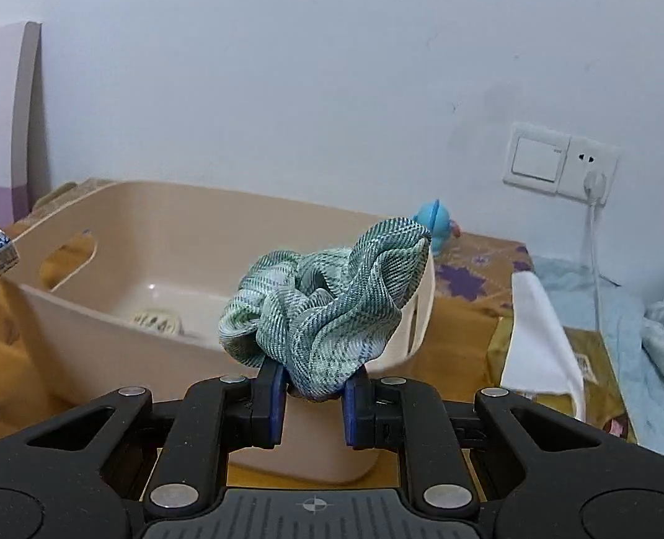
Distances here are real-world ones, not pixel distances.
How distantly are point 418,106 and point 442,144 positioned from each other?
0.209 ft

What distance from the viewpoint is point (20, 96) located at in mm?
620

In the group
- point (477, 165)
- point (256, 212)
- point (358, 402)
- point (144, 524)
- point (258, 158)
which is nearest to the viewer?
point (144, 524)

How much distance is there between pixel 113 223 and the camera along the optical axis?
408mm

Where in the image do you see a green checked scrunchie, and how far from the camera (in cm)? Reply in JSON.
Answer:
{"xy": [331, 308], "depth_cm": 10.9}

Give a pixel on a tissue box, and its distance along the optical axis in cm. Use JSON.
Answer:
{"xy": [554, 364], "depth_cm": 30.8}

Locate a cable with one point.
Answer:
(593, 217)

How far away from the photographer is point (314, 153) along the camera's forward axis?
0.660m

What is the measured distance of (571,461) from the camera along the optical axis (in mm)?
62

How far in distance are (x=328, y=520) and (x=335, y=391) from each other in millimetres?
55

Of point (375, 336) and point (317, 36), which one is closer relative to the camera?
point (375, 336)

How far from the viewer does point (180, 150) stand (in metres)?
0.690

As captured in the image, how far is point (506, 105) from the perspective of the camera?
1.905ft

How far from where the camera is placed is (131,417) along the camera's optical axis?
3.05 inches

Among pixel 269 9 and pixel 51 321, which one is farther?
pixel 269 9

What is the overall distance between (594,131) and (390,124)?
0.997 ft

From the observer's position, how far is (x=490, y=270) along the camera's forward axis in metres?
0.579

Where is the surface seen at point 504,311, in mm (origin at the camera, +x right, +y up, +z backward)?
(195, -48, -498)

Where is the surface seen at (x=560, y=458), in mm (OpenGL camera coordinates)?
(37, -31, -64)

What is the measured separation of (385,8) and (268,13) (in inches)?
6.42
